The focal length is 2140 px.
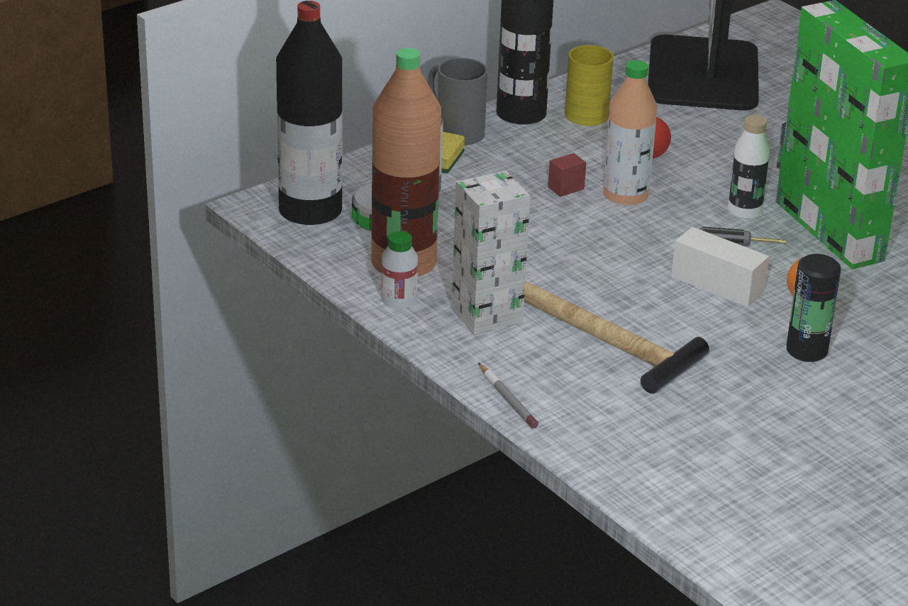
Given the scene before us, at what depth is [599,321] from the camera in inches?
107.09

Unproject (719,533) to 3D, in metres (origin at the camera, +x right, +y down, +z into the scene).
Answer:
(0.301, 0.261, 2.421)

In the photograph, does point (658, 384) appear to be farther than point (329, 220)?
No

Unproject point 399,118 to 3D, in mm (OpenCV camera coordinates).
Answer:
(-70, -234, 2705)

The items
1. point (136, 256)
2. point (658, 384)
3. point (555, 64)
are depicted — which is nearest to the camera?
point (658, 384)

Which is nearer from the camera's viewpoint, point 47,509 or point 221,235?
point 221,235

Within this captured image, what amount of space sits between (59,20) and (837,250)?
1.997 m

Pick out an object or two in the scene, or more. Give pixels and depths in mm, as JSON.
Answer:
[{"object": "mug", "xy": [462, 96], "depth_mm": 3087}, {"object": "bottle", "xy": [309, 121], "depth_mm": 2848}]

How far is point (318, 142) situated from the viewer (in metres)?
2.869

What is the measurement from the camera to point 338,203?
2947 millimetres

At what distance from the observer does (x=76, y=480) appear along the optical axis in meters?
3.765

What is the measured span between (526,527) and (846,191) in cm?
107.5

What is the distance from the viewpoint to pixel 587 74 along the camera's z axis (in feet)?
10.322

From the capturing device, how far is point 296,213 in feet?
9.620

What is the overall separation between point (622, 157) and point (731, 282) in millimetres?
274

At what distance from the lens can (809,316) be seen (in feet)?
8.733

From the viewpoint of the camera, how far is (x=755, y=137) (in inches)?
115.24

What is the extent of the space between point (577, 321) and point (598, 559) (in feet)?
3.257
